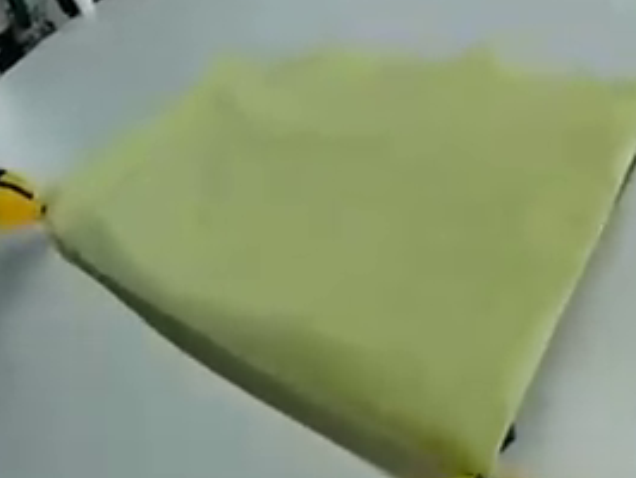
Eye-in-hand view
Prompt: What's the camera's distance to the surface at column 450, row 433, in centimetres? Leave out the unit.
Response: 13.3

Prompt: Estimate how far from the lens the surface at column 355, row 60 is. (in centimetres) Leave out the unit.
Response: 33.9

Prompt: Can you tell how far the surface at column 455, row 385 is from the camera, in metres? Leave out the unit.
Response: 0.141

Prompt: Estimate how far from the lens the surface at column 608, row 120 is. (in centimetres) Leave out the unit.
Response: 20.4

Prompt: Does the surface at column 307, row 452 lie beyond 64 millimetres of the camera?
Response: Yes

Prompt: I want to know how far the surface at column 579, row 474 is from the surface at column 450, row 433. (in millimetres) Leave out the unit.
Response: 39

